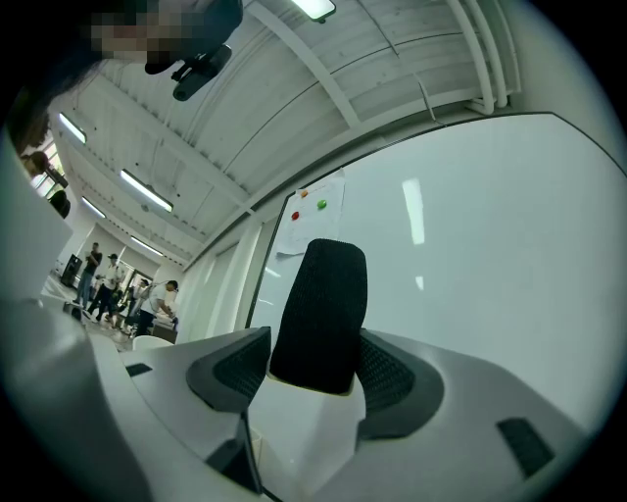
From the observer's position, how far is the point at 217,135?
1286 mm

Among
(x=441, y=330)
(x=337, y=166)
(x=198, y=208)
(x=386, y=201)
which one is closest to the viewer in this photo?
(x=441, y=330)

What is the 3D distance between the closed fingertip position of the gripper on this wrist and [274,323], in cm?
22.5

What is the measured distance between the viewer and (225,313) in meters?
1.480

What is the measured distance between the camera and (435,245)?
0.184 m

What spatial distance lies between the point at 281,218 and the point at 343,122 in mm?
1343

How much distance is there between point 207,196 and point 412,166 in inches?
110.61

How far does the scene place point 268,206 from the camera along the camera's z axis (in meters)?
1.851

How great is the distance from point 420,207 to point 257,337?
0.302m

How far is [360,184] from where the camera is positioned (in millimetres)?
361

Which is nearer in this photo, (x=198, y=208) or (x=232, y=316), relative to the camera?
(x=232, y=316)

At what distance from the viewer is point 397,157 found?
330 millimetres

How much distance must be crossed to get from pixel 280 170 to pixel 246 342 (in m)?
1.959

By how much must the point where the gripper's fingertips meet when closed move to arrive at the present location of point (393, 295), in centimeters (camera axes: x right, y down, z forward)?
(11.8, 0.7, 8.4)

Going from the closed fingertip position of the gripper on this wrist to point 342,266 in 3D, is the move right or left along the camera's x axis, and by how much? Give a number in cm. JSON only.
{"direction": "right", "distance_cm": 2.9}

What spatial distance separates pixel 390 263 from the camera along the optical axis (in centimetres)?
21.7

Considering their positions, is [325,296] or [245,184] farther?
[245,184]

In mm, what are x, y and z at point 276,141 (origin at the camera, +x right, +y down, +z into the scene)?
(-413, -1219, 1371)

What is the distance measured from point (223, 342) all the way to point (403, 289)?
0.693 ft

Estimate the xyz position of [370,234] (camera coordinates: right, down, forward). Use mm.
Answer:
(105, -34, 266)

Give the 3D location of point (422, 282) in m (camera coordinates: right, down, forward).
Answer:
(0.147, 0.041, 0.174)

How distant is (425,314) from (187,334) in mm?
3783

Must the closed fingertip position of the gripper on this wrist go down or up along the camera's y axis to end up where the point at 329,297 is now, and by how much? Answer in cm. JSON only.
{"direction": "up", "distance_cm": 2.1}

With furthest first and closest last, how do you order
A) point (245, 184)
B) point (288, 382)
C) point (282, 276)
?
point (245, 184) > point (282, 276) > point (288, 382)

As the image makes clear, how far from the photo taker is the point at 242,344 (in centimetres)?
7.0

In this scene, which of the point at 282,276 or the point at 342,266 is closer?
the point at 342,266

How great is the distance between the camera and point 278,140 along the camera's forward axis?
1362mm
